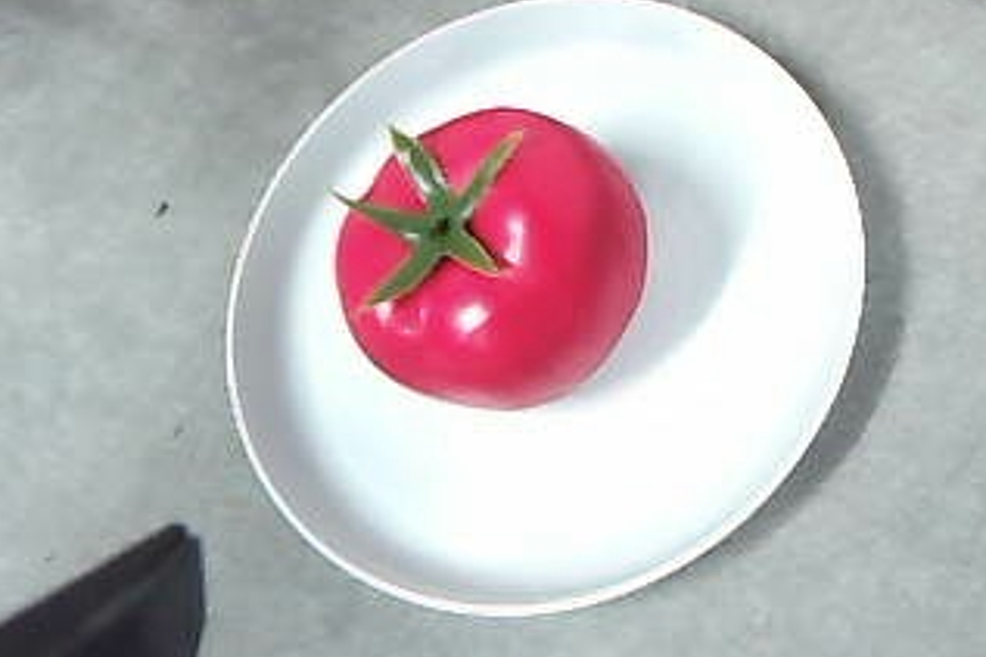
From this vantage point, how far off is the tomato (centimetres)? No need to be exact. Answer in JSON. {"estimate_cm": 35}
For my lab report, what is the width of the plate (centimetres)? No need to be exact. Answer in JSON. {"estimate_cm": 18}
